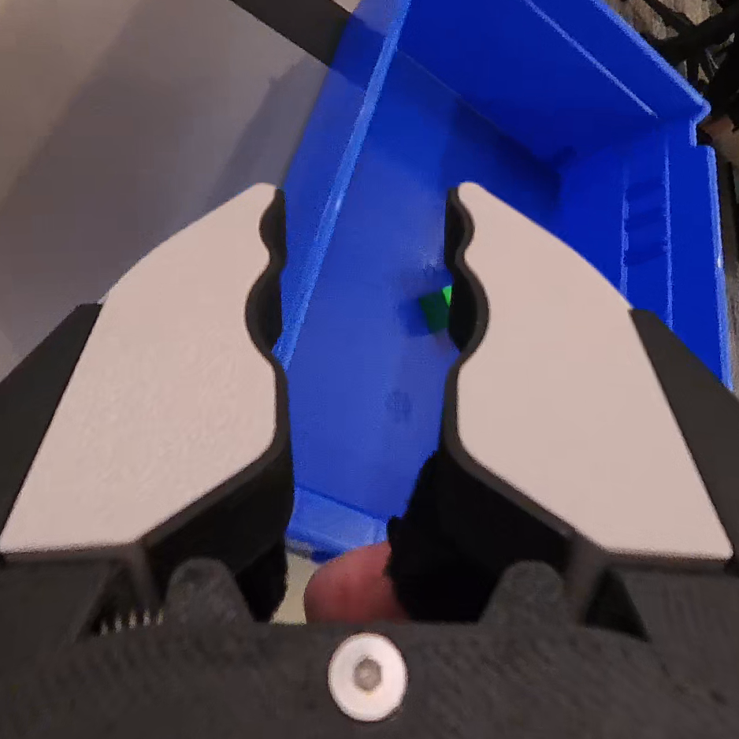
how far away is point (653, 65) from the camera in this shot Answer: about 0.331 meters
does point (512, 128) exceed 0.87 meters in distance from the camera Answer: nope
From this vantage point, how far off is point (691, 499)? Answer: about 0.072 meters
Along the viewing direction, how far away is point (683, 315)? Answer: about 0.322 meters
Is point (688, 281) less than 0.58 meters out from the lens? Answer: yep
